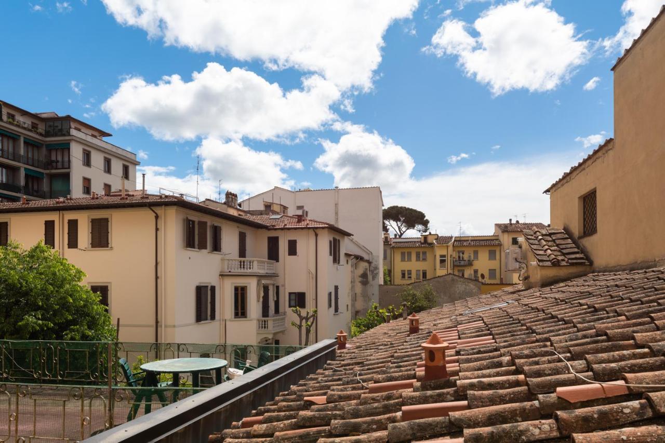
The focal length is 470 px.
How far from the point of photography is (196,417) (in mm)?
4359

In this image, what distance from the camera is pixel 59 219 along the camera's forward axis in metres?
24.7

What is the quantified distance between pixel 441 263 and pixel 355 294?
85.0 feet

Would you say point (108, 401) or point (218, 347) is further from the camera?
point (218, 347)

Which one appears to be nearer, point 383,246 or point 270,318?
point 270,318

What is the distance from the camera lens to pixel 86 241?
24.3 meters

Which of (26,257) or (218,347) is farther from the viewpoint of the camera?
(26,257)

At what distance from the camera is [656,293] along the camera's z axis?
5.00 metres

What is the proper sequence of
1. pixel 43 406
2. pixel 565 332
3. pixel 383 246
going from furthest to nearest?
pixel 383 246 > pixel 43 406 > pixel 565 332

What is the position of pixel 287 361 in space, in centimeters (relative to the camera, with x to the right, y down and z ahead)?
(-65, 201, 669)

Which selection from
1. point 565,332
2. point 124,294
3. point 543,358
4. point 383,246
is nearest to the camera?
point 543,358

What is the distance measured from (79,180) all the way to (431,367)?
168ft

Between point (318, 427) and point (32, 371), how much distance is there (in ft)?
41.5

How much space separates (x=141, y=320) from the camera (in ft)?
75.7

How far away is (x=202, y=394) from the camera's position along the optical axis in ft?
15.5

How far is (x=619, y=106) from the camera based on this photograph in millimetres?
9188

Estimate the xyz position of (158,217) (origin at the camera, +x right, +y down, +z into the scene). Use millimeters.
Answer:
(-8599, -205, 23078)

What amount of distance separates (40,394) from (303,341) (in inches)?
914

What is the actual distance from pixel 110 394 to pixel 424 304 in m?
33.9

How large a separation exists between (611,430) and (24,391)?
11062 millimetres

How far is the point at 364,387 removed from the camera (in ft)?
15.4

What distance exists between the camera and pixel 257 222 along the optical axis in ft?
109

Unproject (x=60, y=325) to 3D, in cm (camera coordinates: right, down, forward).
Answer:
(-995, 381, 1708)
